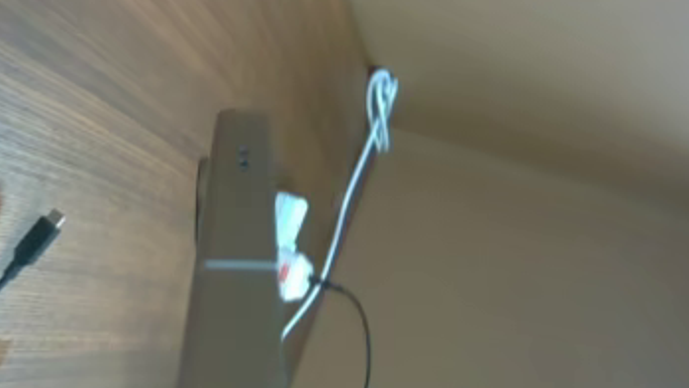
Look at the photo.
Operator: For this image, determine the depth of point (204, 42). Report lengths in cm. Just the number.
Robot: 43.4
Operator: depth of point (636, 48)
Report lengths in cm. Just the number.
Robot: 62.8
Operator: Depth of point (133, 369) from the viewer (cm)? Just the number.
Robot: 47.4
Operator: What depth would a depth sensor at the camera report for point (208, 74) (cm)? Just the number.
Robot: 45.0
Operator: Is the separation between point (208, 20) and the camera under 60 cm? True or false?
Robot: true
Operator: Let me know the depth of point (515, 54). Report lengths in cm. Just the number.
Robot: 71.0
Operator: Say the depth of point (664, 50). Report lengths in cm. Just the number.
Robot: 61.9
